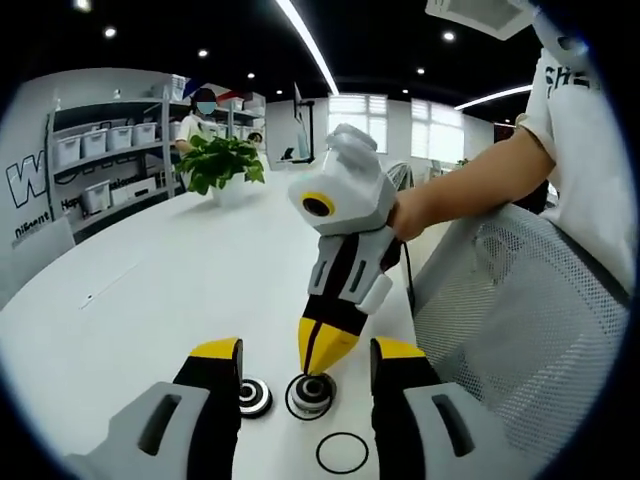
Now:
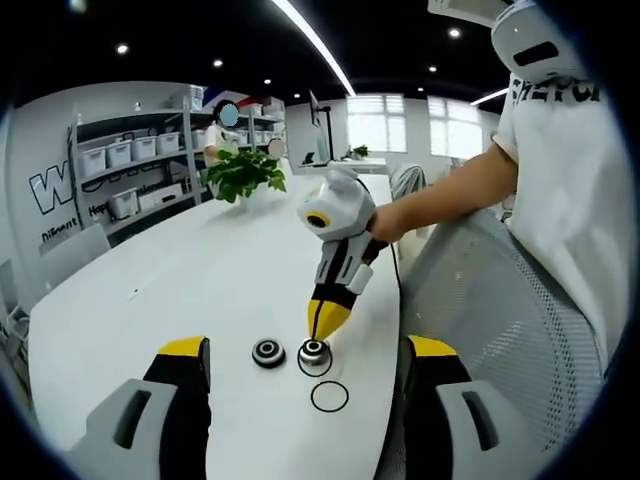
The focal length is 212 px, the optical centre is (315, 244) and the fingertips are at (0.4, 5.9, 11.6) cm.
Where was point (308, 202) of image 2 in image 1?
[306, 178]
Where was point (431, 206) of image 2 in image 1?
[456, 195]
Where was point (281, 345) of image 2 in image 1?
[266, 387]
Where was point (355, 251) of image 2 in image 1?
[370, 254]
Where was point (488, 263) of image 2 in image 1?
[524, 265]
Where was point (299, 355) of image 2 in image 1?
[293, 401]
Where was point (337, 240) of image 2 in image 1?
[342, 235]
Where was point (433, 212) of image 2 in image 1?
[458, 203]
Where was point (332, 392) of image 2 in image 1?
[346, 447]
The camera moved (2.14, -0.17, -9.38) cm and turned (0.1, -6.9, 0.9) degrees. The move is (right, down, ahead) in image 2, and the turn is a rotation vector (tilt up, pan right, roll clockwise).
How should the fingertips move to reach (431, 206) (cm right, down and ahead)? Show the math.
Match in image 1: (456, 195)
Lens distortion: too large to triangulate
Estimated depth ≈ 27.2 cm
Right of the camera ≈ 16.8 cm
Down from the camera ≈ -5.5 cm
From the fingertips = (right, down, depth) - fingertips = (16.8, -5.5, 27.2) - (0.4, 5.9, 11.6) = (16.4, -11.4, 15.6) cm
Between the fingers? no
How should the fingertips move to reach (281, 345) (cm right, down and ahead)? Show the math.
Match in image 1: (266, 387)
Lens distortion: too large to triangulate
Estimated depth ≈ 25.9 cm
Right of the camera ≈ -4.6 cm
Down from the camera ≈ 13.6 cm
From the fingertips = (right, down, depth) - fingertips = (-4.6, 13.6, 25.9) - (0.4, 5.9, 11.6) = (-5.0, 7.7, 14.3) cm
Between the fingers? no
